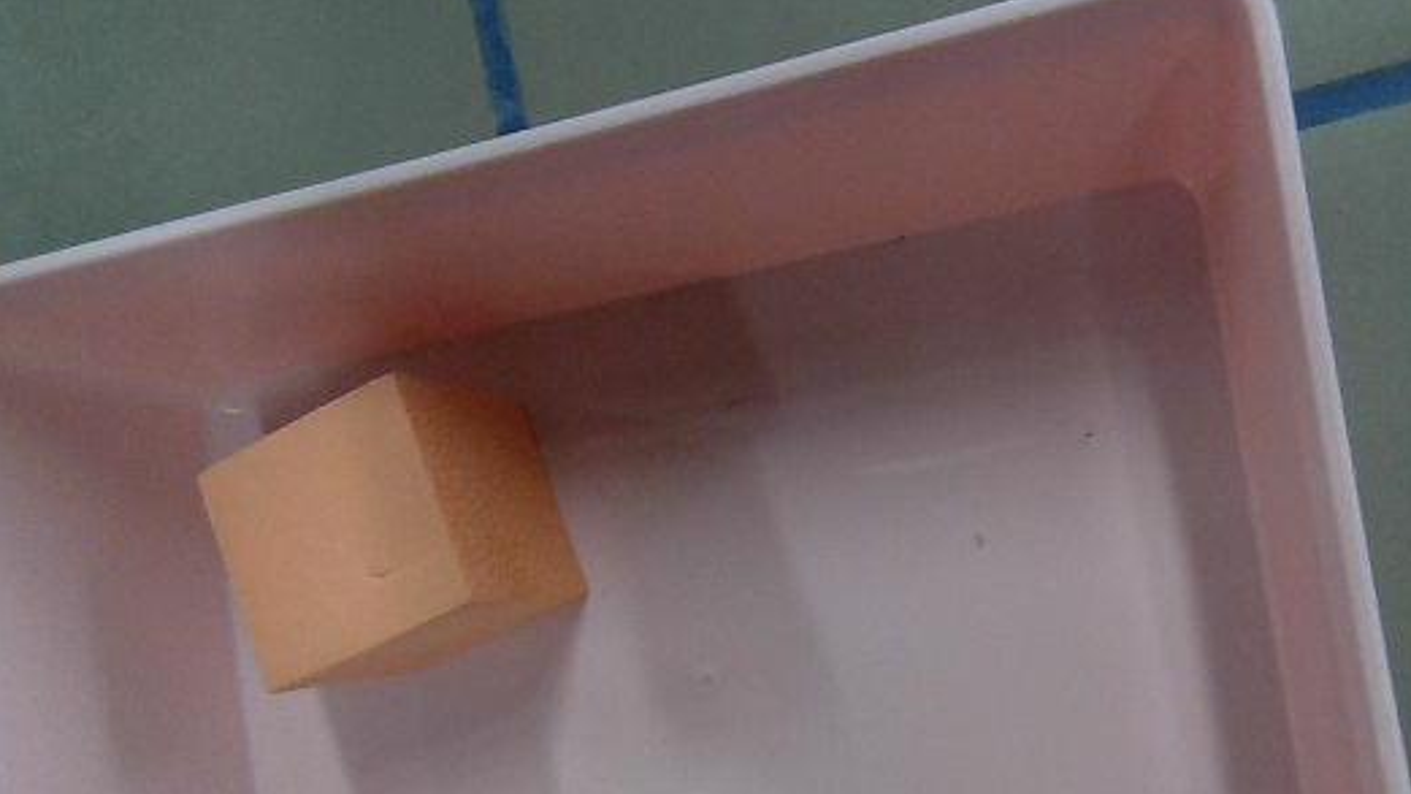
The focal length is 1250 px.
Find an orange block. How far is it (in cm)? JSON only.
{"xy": [388, 527], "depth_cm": 30.4}
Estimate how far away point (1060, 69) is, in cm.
25.2
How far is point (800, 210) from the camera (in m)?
0.308
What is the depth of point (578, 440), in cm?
35.7
